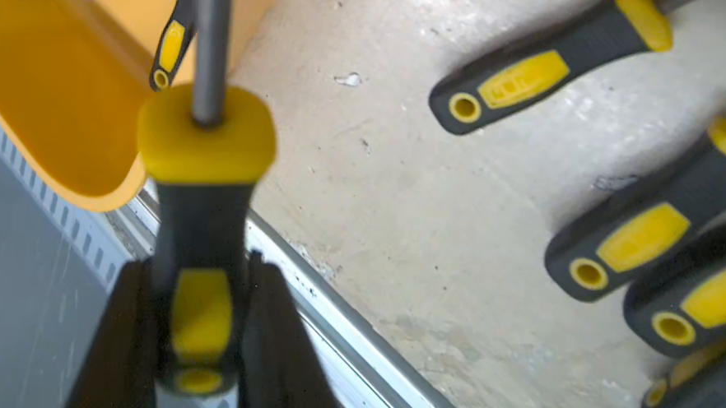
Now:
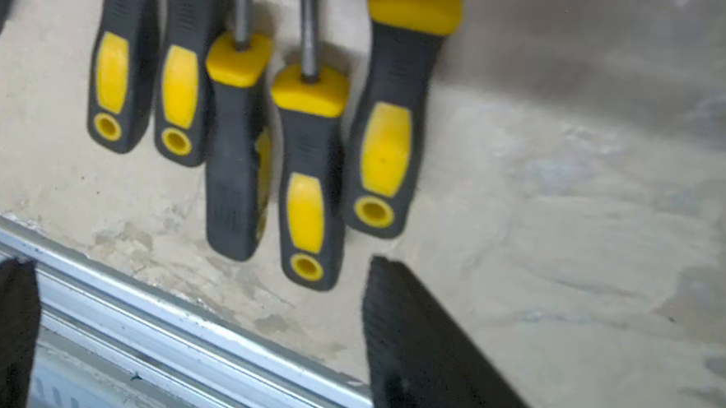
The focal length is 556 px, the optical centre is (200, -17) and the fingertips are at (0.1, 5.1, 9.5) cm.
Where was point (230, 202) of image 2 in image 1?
out of view
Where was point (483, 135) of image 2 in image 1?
out of view
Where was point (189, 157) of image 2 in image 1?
[677, 348]
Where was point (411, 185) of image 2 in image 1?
out of view
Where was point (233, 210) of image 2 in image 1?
out of view
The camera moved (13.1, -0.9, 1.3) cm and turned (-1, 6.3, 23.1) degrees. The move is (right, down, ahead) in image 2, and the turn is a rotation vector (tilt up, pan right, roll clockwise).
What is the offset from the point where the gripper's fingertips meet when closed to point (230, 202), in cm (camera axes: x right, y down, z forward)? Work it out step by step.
Match in image 1: out of view, so can't triangulate
Estimated depth ~ 13.7 cm
Right of the camera ~ 0.7 cm
Down from the camera ~ 5.1 cm
From the fingertips = (right, down, depth) - fingertips = (0.7, 5.1, 13.7) - (0.1, 5.1, 9.5) = (0.6, 0.0, 4.2) cm
If I closed now, would that point be between the fingertips? no
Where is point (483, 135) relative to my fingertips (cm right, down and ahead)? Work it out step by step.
Match in image 1: out of view, so can't triangulate
Estimated depth ~ 12.1 cm
Right of the camera ~ 6.2 cm
Down from the camera ~ 3.1 cm
From the fingertips = (right, down, depth) - fingertips = (6.2, 3.1, 12.1) - (0.1, 5.1, 9.5) = (6.1, -2.0, 2.6) cm
If I closed now, would that point be between the fingertips? no
